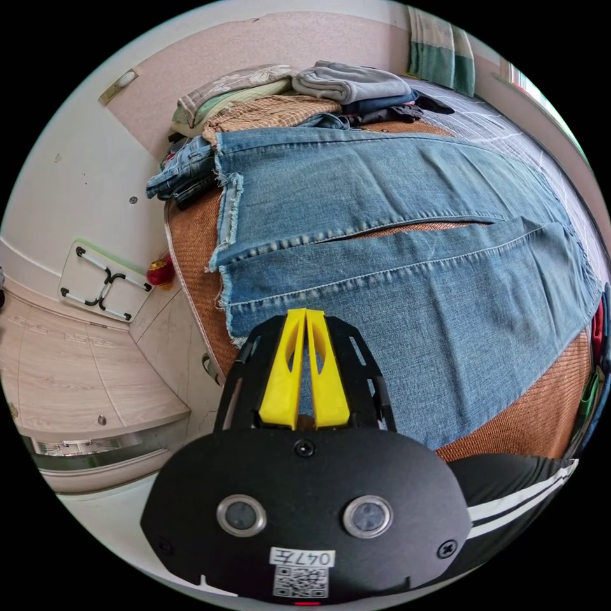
**What is the distance between the camera and the point at 275,204?**
386 mm

**Estimate the distance between the camera and the point at 241,251.**
365 mm

**Depth estimate for the point at 291,220, please.**
369 mm

**Find the distance between the point at 161,296 and the camera.**
1684 mm

**Depth-wise, how much farther is the point at 217,196 than the point at 258,235?**
71 mm

**What is the true 3D distance from the point at 275,204 to the point at 241,251?**
146 mm

